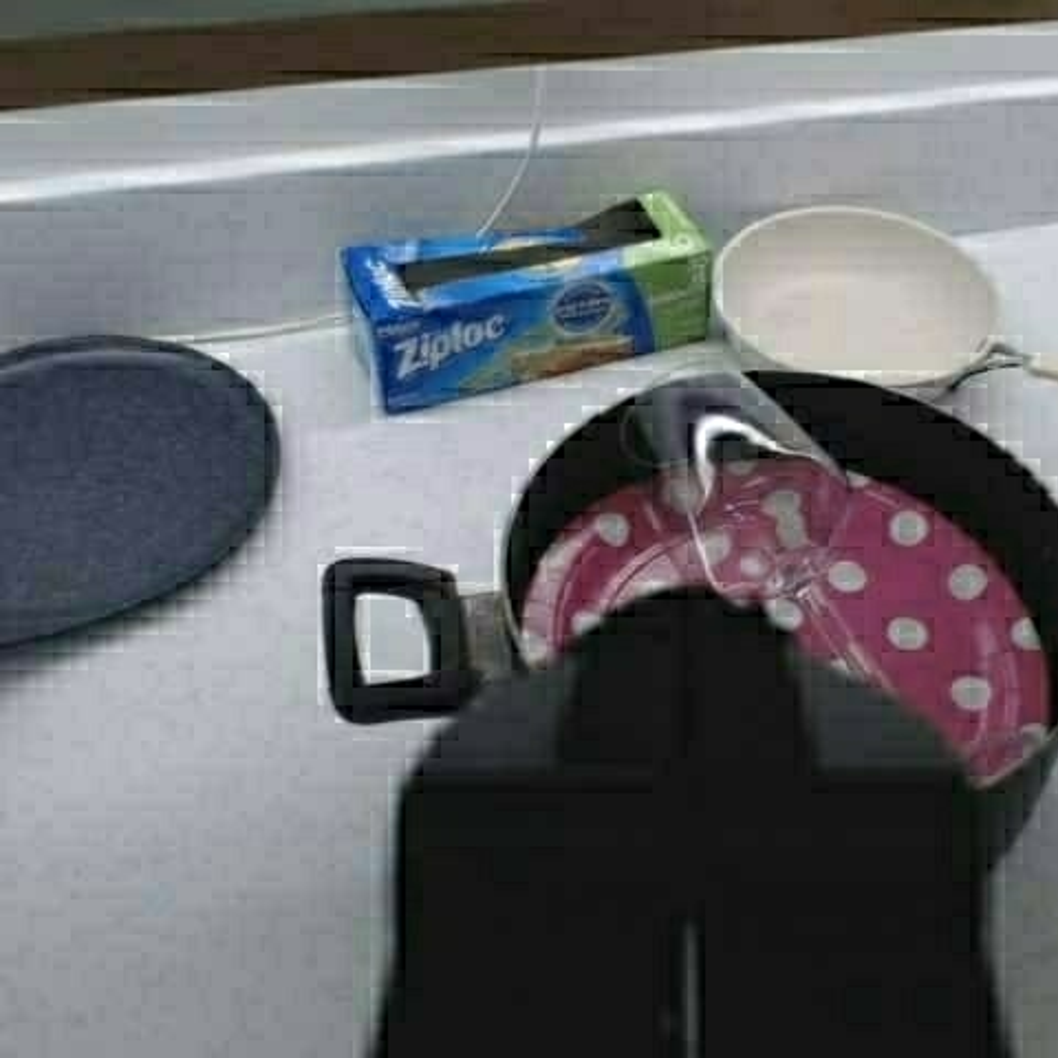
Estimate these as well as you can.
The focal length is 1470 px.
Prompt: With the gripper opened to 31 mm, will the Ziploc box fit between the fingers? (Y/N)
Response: N.

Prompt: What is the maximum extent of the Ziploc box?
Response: Approximately 181 mm.

